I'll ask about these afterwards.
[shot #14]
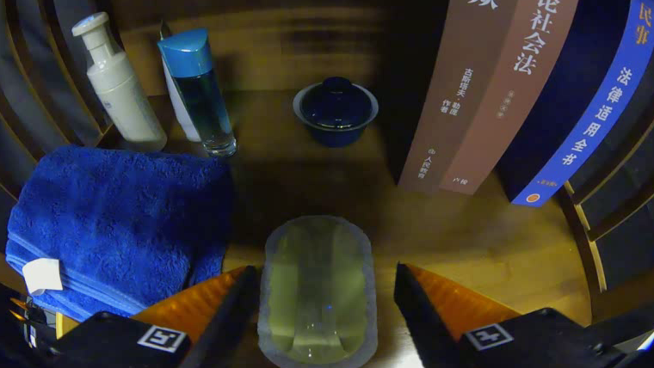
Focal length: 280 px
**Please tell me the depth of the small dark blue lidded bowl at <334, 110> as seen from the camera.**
approximately 231 mm

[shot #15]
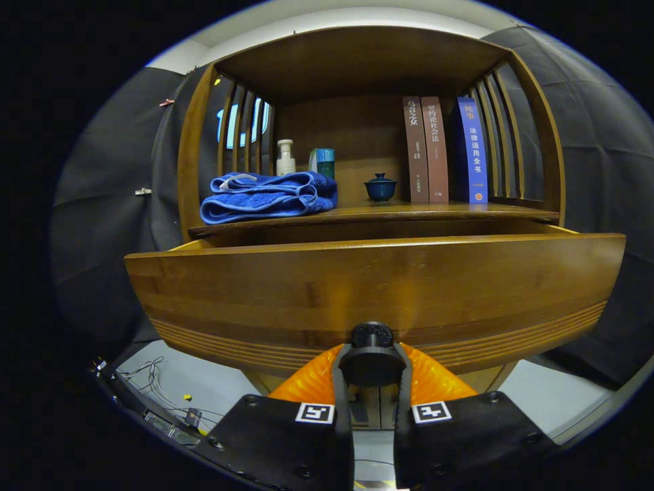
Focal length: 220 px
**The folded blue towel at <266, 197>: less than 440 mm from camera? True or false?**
true

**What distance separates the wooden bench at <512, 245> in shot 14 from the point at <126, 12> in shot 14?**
approximately 491 mm

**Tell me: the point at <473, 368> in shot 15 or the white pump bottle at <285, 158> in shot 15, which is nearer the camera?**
the point at <473, 368> in shot 15

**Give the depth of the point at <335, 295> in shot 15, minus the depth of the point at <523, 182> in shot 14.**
-75 mm

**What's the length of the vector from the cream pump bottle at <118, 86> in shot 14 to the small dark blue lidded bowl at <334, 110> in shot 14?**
approximately 198 mm

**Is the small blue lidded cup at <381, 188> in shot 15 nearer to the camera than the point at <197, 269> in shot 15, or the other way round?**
the point at <197, 269> in shot 15

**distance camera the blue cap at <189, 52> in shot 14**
approximately 158 mm

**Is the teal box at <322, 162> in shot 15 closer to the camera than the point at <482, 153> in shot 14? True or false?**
false

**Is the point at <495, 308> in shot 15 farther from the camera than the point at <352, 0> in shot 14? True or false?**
false

